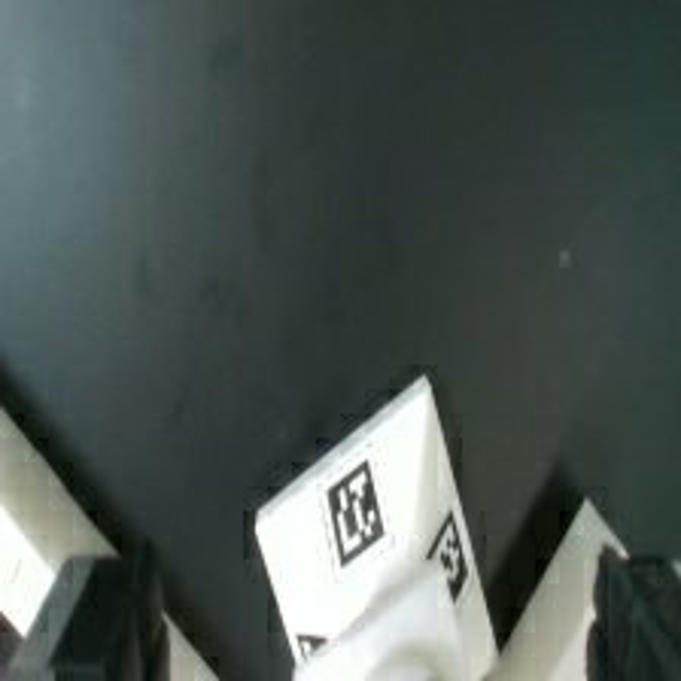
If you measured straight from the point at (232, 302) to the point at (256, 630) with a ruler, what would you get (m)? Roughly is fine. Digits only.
0.09
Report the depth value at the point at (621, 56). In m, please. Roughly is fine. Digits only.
0.21
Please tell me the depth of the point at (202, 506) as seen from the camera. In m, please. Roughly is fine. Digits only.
0.22
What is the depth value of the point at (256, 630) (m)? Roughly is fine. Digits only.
0.23
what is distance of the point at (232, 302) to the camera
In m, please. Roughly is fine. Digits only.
0.21
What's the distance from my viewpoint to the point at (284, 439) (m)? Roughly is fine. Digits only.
0.22
